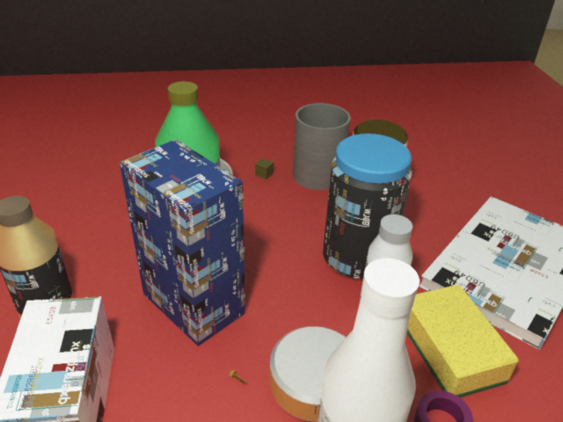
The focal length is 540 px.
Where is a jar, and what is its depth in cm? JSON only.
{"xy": [362, 198], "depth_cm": 54.6}
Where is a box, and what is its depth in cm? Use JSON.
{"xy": [187, 236], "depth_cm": 45.1}
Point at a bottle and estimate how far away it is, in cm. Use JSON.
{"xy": [374, 352], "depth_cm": 31.6}
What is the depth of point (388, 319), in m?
0.299
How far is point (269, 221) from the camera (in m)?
0.700
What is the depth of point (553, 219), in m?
0.723
